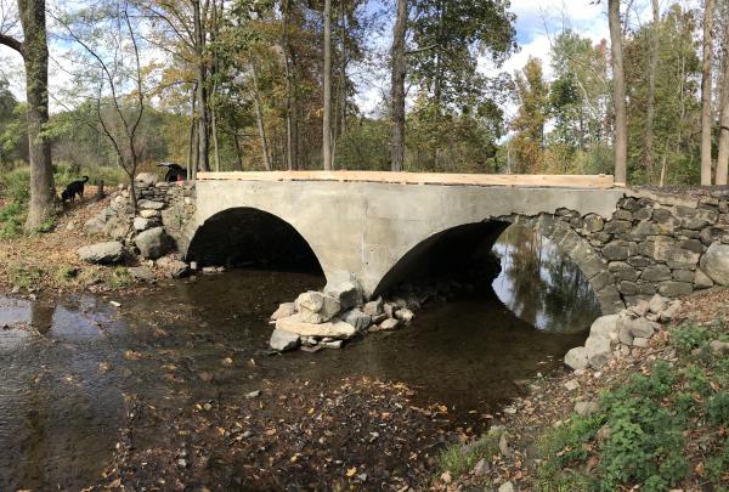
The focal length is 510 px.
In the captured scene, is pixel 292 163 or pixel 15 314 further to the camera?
pixel 292 163

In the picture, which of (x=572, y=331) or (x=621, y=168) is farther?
(x=621, y=168)

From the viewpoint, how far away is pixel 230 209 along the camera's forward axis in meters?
12.5

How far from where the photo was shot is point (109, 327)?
944 cm

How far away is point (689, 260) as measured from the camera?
24.9 feet

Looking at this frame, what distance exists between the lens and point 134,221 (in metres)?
14.3

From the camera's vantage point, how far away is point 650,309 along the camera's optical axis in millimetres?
7152

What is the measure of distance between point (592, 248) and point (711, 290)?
1710mm

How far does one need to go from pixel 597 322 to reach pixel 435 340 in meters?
2.86

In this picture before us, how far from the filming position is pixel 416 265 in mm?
11711

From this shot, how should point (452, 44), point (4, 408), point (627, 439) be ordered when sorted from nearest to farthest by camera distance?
1. point (627, 439)
2. point (4, 408)
3. point (452, 44)

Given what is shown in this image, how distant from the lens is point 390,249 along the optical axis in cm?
998

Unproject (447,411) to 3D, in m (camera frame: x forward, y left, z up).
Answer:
(6.57, -1.08, -2.15)

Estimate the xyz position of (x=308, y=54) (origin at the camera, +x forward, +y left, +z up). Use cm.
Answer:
(2366, 264, 898)

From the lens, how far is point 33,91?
47.2ft

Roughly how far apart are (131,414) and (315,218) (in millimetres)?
5510

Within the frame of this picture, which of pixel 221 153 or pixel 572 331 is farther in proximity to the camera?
pixel 221 153

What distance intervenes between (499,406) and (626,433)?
276 cm

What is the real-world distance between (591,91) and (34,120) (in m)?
28.9

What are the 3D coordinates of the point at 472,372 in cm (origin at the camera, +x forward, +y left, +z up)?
(784, -167, -196)

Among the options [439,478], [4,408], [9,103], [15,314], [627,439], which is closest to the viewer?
[627,439]

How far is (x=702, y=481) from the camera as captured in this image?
348cm

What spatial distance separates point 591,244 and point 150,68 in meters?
14.4
